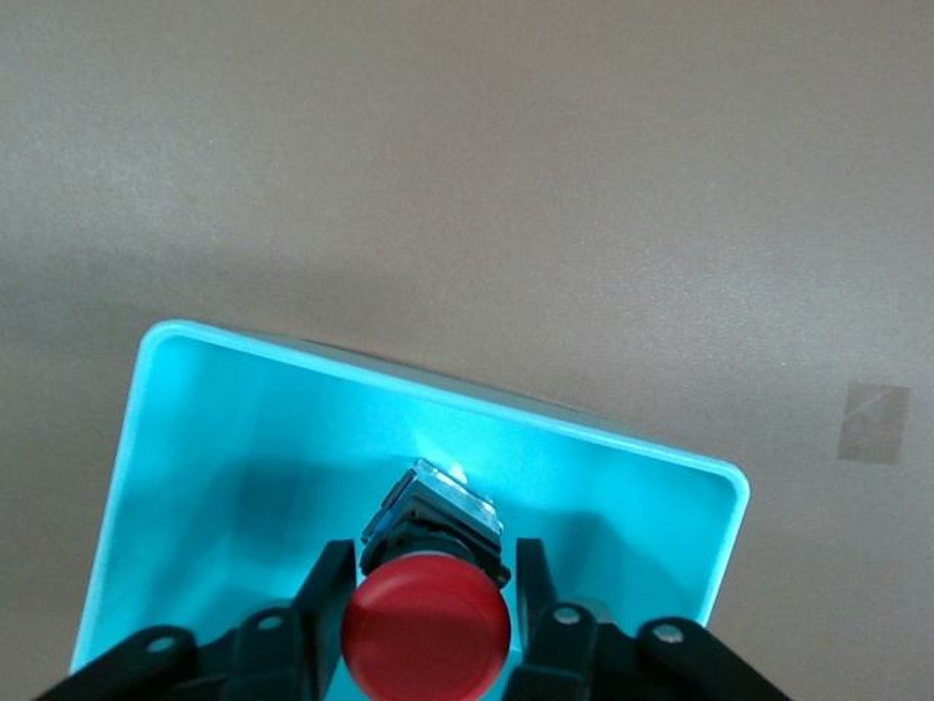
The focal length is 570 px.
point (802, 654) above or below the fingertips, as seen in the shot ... below
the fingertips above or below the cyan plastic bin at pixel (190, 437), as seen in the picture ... below
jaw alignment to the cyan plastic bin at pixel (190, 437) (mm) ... 64 to the left; 42 up
